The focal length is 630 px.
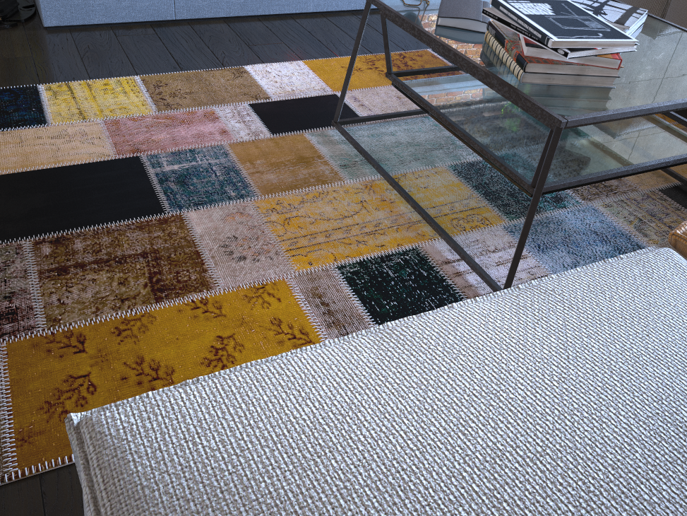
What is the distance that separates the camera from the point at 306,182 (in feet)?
5.38

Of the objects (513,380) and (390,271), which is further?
(390,271)

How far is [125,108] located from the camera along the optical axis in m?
1.87

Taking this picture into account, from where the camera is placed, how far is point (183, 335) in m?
1.17

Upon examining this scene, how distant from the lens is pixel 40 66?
2070 millimetres

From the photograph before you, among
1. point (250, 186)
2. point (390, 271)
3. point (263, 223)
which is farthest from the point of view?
point (250, 186)

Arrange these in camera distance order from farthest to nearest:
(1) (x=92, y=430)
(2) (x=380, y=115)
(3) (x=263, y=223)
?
(2) (x=380, y=115), (3) (x=263, y=223), (1) (x=92, y=430)

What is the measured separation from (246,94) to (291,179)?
1.75 ft

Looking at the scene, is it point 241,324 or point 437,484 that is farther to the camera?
point 241,324

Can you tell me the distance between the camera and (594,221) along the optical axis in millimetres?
1628

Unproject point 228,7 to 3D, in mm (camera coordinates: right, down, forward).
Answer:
(-472, -1027, 2565)

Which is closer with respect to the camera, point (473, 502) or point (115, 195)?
point (473, 502)

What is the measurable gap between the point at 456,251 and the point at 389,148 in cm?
52

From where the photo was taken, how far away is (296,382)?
66cm

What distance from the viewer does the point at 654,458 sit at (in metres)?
0.58

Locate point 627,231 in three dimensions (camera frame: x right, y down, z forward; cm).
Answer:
(73, -7, 161)

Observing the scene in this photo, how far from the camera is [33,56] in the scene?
2122 millimetres

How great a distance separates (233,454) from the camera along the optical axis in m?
0.58

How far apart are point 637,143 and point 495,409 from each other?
121 cm

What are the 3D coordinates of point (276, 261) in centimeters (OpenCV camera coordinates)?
(-15, 1, 137)

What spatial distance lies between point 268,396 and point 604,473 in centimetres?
33

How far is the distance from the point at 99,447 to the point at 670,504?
52 centimetres

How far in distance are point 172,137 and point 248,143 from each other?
0.21 meters
